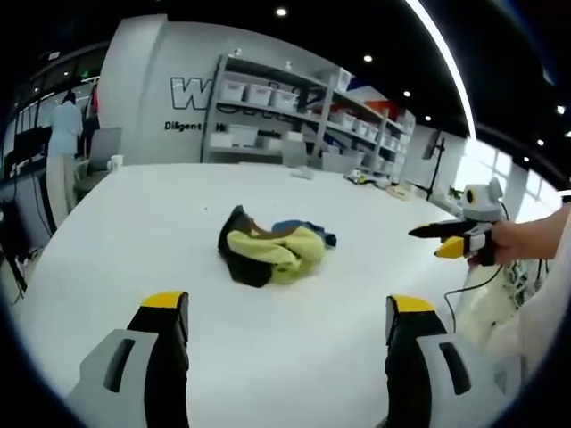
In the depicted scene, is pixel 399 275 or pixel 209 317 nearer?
pixel 209 317

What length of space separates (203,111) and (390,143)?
3.651m

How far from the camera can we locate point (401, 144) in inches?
150.42

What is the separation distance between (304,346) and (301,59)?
11.614 ft

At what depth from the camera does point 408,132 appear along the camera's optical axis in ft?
12.936

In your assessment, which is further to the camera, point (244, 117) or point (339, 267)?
point (244, 117)

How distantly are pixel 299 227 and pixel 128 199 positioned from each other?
54.1 centimetres

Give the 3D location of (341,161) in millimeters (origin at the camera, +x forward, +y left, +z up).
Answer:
(1627, -468, 466)

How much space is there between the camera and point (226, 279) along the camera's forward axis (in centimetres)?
29.3

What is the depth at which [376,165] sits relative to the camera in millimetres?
3623

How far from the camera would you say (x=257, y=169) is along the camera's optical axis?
1050 mm

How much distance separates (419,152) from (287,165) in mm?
4298

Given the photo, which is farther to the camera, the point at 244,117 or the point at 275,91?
the point at 244,117

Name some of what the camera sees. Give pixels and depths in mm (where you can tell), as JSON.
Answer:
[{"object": "crumpled garment", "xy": [273, 253], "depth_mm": 306}, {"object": "white table", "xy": [134, 233], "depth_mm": 320}, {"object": "cable", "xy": [468, 289]}]

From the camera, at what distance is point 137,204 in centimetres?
42.7

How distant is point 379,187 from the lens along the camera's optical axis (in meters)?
1.346

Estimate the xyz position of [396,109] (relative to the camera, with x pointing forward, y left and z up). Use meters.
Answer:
(3.892, -2.848, 2.772)

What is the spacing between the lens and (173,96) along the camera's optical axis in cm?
178.5
